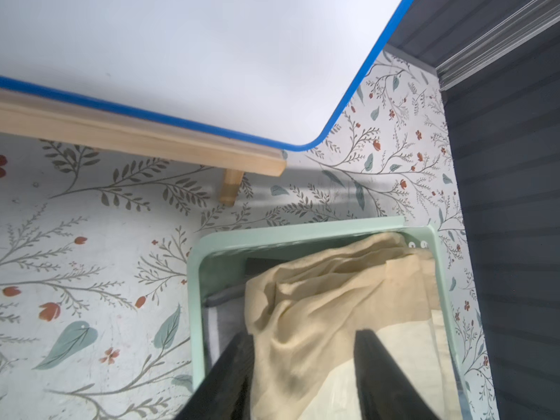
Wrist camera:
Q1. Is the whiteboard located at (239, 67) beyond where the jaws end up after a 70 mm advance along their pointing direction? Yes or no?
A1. yes

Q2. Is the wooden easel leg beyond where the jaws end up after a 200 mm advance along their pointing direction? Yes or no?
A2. no

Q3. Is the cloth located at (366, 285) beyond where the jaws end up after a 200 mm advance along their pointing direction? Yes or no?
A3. no

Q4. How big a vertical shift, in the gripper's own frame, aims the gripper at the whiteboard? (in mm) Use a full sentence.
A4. The TCP, moving up or down in the tool frame to center on the whiteboard, needs to go 93 mm up.

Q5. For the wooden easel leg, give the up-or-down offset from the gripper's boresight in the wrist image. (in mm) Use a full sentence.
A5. In the gripper's own frame, the wooden easel leg's up/down displacement from the approach line is 12 mm up.

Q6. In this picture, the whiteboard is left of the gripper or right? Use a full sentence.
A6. Measured against the claw, the whiteboard lies left.

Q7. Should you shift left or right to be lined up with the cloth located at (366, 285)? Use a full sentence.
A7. With the gripper as reference, the cloth located at (366, 285) sits to the right.

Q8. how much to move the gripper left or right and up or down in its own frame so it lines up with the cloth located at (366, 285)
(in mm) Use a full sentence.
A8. To center the cloth located at (366, 285) on the tool axis, the gripper moves 56 mm right and 60 mm down.

